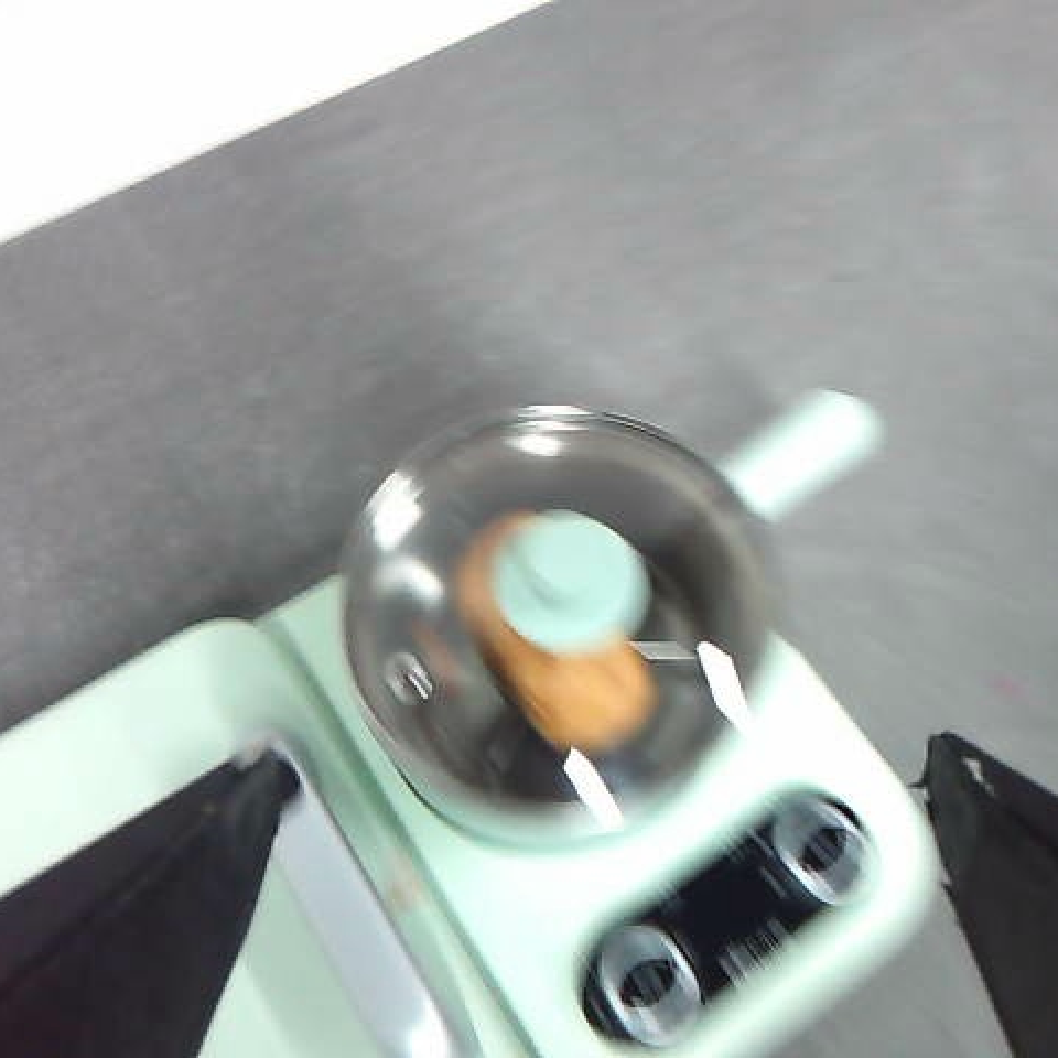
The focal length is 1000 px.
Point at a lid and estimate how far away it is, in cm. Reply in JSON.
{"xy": [560, 578], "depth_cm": 32.2}
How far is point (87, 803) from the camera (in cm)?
37.4
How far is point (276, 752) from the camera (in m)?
0.38
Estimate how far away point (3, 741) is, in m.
0.38
